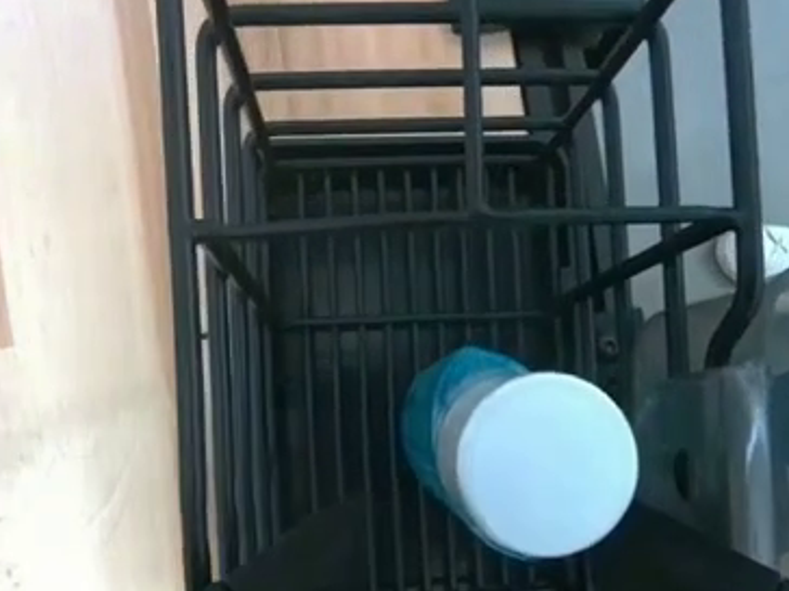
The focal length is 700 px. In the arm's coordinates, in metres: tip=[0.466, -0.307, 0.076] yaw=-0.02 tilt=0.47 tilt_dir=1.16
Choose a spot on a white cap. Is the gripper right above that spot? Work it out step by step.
White cap: pixel (523, 462)
Where the gripper would land: (485, 512)
Gap right in the image ≈ -0.003 m
Gap up in the image ≈ 0.009 m
Image right, in the arm's axes = (cos(yaw), sin(yaw)) = (cos(-0.02), sin(-0.02)) = (1.000, -0.020)
Image up, in the arm's axes = (-sin(yaw), cos(yaw)) = (0.020, 1.000)
Move = gap right · image right + gap up · image up = -0.003 · (1.000, -0.020) + 0.009 · (0.020, 1.000) = (-0.003, 0.009) m
New position = tip + move = (0.466, -0.307) + (-0.003, 0.009) = (0.463, -0.298) m
Distance to move = √((-0.003)² + 0.009²) = 0.009 m
Lined up (within 0.02 m)? 0.009 < 0.02, so yes
